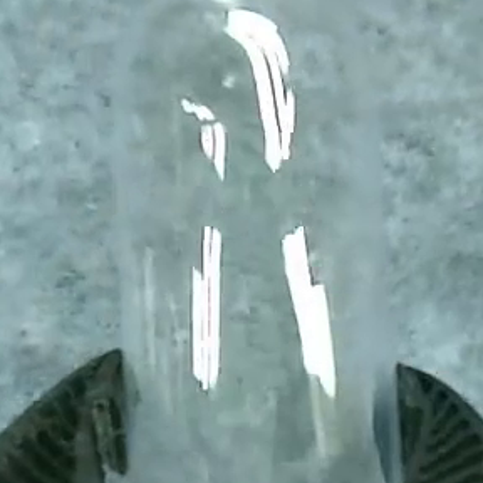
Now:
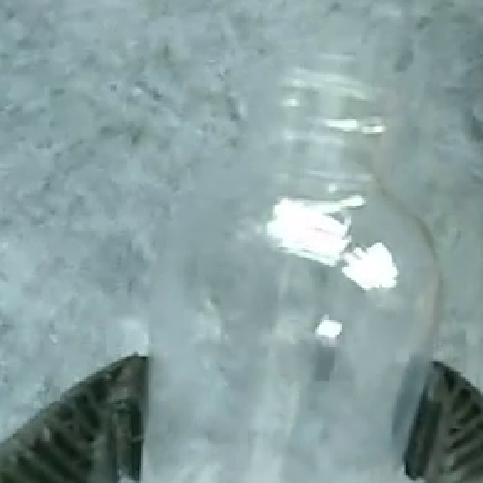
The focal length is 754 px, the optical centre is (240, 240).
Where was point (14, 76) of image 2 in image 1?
out of view
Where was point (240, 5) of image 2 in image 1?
out of view
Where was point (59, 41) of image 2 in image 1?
out of view
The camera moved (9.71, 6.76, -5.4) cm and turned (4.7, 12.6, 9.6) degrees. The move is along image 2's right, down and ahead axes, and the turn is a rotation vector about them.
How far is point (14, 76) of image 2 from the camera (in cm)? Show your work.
In image 1: out of view, so can't triangulate
Depth by eye: about 19.3 cm
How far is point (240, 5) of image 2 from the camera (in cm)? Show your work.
In image 1: out of view, so can't triangulate
Depth by eye: about 20.2 cm
